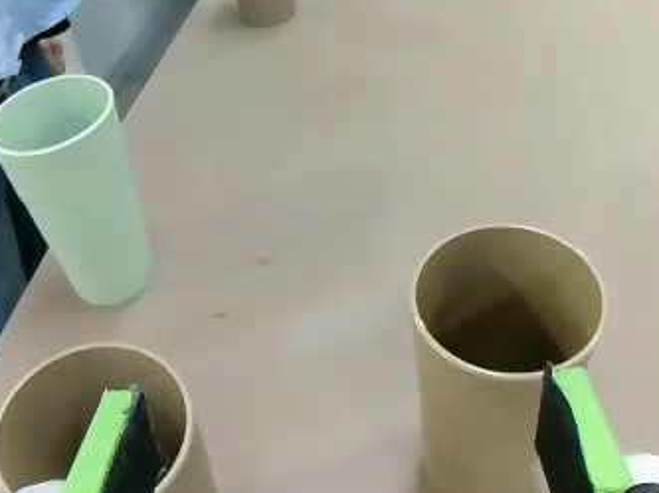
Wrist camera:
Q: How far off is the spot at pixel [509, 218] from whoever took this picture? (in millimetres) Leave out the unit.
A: 556
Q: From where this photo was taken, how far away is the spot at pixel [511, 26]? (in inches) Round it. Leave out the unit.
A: 30
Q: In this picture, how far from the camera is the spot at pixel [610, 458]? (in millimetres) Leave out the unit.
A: 102
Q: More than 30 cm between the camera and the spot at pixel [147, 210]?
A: yes
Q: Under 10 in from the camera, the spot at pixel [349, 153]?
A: no
